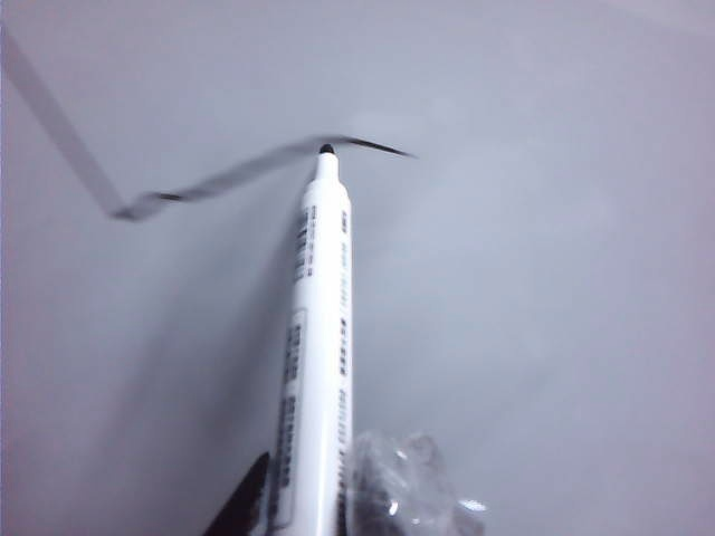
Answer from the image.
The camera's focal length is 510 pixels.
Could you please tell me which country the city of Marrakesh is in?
Morocco
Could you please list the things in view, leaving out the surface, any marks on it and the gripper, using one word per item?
Marker
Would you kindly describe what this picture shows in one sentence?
A white marker with a black tip is held over a pale grey surface that has a dark, angled line on it, with a shiny, clear plastic-looking piece near the bottom edge.
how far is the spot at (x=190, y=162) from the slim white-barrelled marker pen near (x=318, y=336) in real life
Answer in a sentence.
As the crow flies, the slim white-barrelled marker pen near (x=318, y=336) to the spot at (x=190, y=162) is 0.096 m.
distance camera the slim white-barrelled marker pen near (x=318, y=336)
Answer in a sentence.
The z-distance from the camera to the slim white-barrelled marker pen near (x=318, y=336) is 0.111 m.
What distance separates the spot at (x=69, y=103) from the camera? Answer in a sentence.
The spot at (x=69, y=103) sits 0.169 m from the camera.
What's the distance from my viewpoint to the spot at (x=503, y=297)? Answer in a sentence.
The distance between the lens and the spot at (x=503, y=297) is 0.188 m.
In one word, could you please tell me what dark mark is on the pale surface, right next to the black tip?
Line
